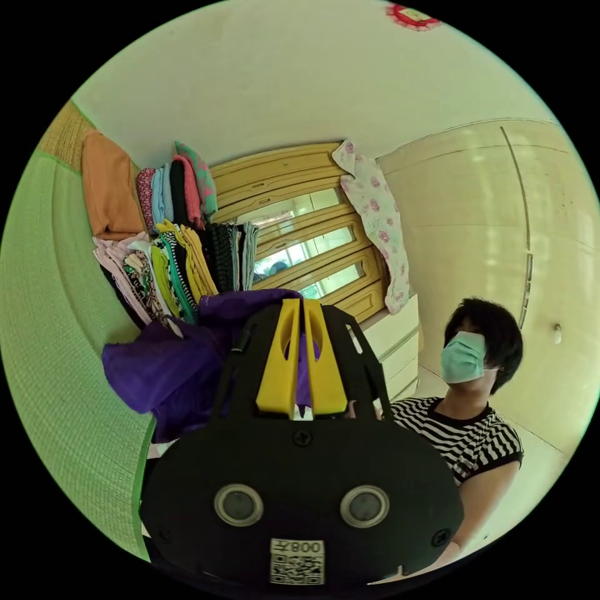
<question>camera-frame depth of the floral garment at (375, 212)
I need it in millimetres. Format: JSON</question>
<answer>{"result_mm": 1444}</answer>
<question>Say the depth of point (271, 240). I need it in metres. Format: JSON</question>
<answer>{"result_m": 1.322}</answer>
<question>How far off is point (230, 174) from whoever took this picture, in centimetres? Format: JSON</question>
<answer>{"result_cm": 105.4}</answer>
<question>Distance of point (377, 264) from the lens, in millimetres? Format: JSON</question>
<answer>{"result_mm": 1698}</answer>
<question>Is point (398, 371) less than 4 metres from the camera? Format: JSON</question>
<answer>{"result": true}</answer>
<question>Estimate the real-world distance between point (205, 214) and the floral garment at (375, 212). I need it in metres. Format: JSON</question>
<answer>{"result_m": 1.427}</answer>
